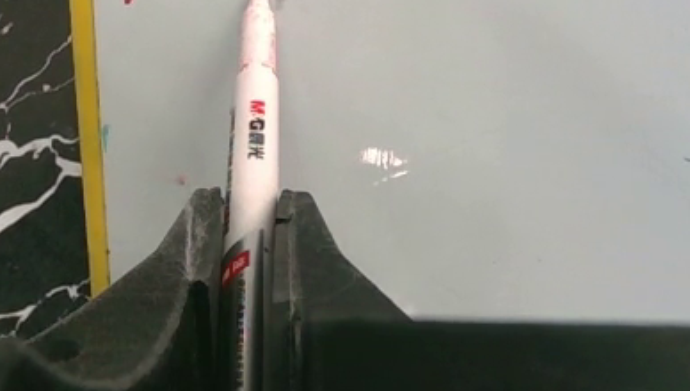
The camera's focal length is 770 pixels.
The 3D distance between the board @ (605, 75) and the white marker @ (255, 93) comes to 9.7 cm.
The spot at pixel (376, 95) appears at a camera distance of 19.9 cm.
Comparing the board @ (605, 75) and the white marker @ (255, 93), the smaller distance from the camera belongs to the white marker.
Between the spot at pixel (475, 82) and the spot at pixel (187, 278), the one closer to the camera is the spot at pixel (187, 278).
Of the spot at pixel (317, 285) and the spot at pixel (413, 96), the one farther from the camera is the spot at pixel (413, 96).
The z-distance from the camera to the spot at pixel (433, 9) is 18.7 cm.
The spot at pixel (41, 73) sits 33.1 cm from the camera.
